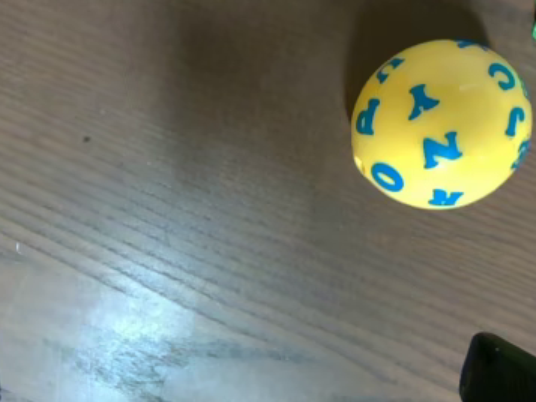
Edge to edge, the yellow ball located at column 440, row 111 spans 6.2 centimeters.
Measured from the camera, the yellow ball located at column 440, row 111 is 16.7 centimeters away.
